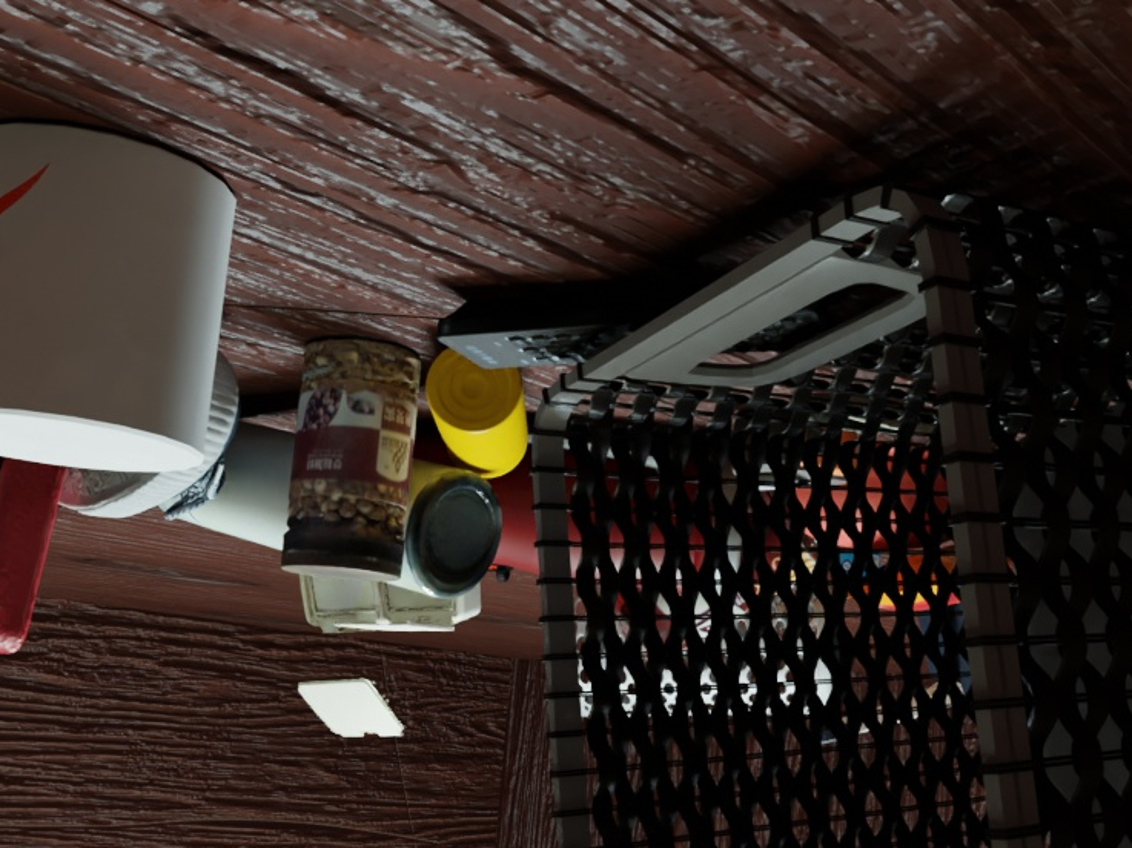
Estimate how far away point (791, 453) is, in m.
0.71
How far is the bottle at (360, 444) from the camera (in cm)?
65.6
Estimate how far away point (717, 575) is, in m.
0.84
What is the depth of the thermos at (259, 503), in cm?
76.4
